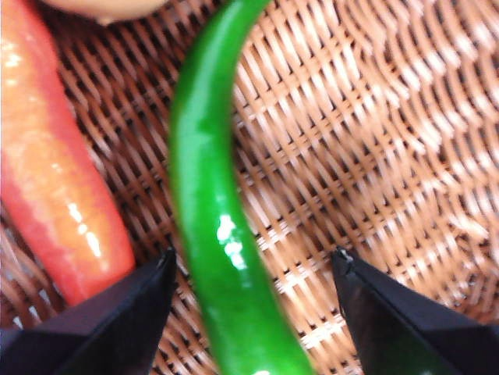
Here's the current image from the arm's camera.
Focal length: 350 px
Give me the in-plane correction for aiming the gripper at the long glossy green pepper at (253, 341). Use cm. Return JSON. Use signs: + is left and up.
=> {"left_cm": 0.0, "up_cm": -0.6}
Give me the fingertip distance to the brown wicker basket at (366, 99). Use cm. Return JSON.
=> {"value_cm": 7.5}
